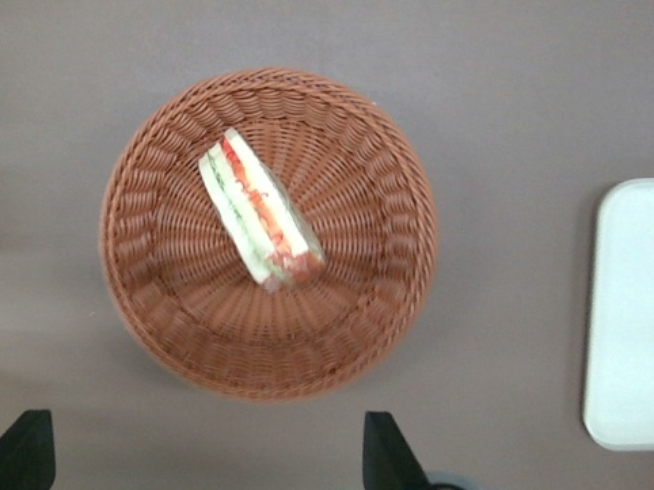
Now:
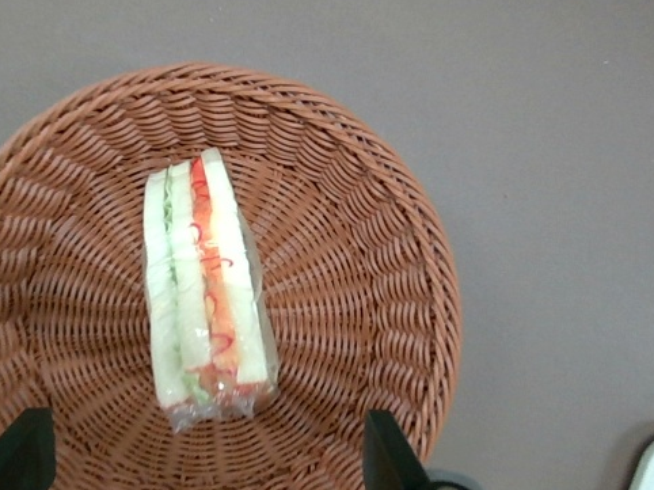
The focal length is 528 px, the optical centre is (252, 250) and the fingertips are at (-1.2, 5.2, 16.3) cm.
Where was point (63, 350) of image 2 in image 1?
[190, 287]
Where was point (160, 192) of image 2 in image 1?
[209, 168]
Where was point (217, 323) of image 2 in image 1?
[271, 229]
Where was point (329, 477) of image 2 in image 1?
[381, 300]
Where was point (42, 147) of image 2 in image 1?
[131, 170]
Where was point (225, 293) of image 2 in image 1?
[270, 212]
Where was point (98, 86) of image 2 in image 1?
[149, 120]
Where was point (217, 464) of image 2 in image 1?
[310, 319]
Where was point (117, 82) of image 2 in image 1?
[159, 112]
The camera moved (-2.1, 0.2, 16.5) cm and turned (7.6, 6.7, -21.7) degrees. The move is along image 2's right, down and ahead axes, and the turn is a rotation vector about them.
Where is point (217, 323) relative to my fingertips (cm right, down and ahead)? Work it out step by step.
Same point in image 1: (271, 229)
Lens distortion: small
Corrected for the turn = (271, 229) rotated by (-7.6, -6.7, 21.7) degrees = (204, 295)
Disparity in y = 295 - 323 = -28 px
Pixels from centre = 295 - 250 = 45 px
Depth = (focal length * move down - pixels from centre * move ahead) / disparity = (528 * 0.2 - 45 * 16.5) / (-28) = (105.6 - 742.5) / (-28) = -636.9 / (-28) = 22.7 cm
Right of the camera = (x - centre x) * depth / focal length = (217 - 252) * 22.7 / 528 = -1.5 cm
Down from the camera = (y - centre y) * depth / focal length = (323 - 250) * 22.7 / 528 = 3.1 cm
Offset = (right, down, depth) - fingertips = (-1.5, 3.1, 22.7) - (-1.2, 5.2, 16.3) = (-0.3, -2.1, 6.4) cm
Between the fingers? no
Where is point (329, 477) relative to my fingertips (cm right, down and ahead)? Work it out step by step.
Same point in image 1: (381, 300)
Lens distortion: small
Corrected for the turn = (381, 300) rotated by (-7.6, -6.7, 21.7) degrees = (280, 402)
Disparity in y = 402 - 477 = -75 px
Pixels from centre = 402 - 250 = 152 px
Depth = (focal length * move down - pixels from centre * move ahead) / disparity = (528 * 0.2 - 152 * 16.5) / (-75) = (105.6 - 2508) / (-75) = -2402.4 / (-75) = 32.0 cm
Right of the camera = (x - centre x) * depth / focal length = (329 - 252) * 32.0 / 528 = 4.7 cm
Down from the camera = (y - centre y) * depth / focal length = (477 - 250) * 32.0 / 528 = 13.8 cm
Offset = (right, down, depth) - fingertips = (4.7, 13.8, 32.0) - (-1.2, 5.2, 16.3) = (5.9, 8.6, 15.7) cm
Between the fingers? no
